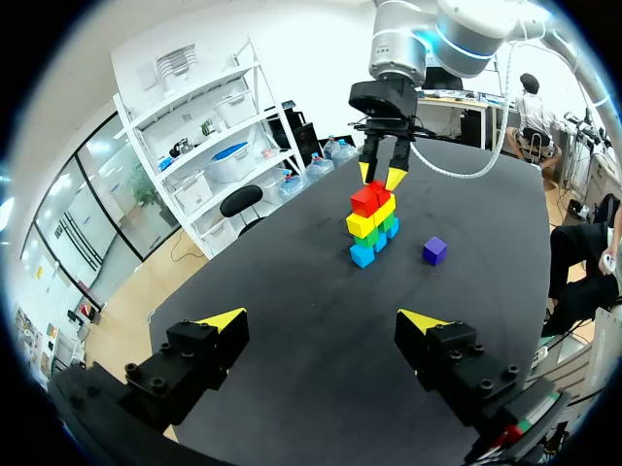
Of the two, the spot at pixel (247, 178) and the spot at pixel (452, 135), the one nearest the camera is the spot at pixel (247, 178).
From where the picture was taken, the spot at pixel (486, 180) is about 0.42 m away.
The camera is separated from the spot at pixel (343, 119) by 2.48 m.
